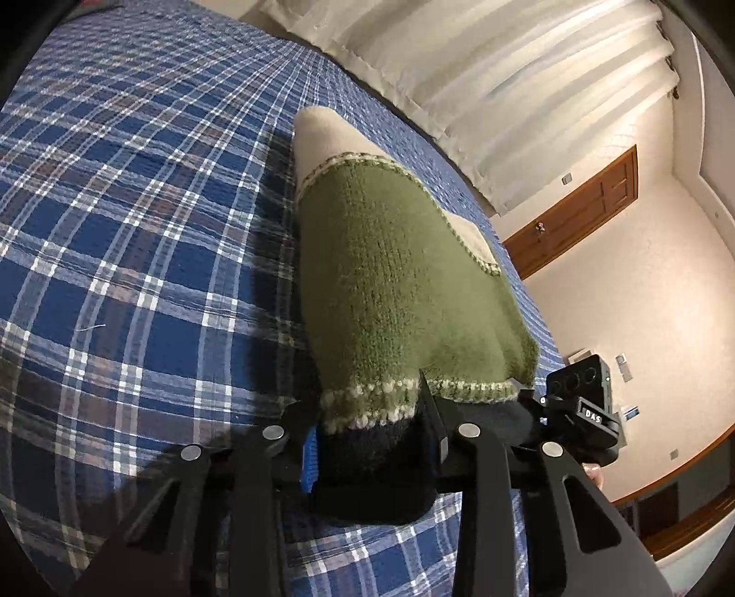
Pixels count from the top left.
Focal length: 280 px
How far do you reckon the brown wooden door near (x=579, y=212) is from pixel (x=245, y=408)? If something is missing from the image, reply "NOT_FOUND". 92.9 inches
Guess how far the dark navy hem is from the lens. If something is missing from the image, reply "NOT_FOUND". 3.3 inches
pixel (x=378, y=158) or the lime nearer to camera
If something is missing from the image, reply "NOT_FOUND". NOT_FOUND
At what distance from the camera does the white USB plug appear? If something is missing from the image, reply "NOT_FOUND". NOT_FOUND
